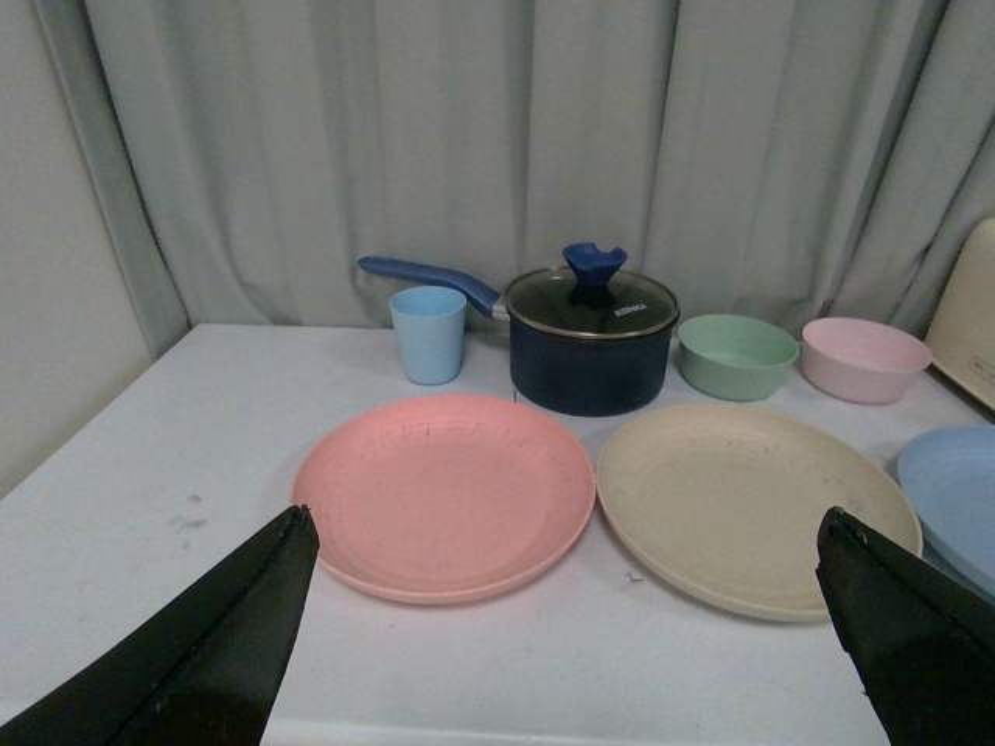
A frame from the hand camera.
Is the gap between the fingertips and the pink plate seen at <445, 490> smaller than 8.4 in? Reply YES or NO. NO.
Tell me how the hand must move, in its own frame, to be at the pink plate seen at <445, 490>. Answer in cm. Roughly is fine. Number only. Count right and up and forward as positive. [-5, -25, 31]
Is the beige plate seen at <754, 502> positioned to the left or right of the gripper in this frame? right
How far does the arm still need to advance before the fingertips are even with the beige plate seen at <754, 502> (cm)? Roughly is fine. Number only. 29
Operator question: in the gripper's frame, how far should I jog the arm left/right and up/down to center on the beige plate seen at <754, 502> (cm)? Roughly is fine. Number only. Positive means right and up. [19, -25]
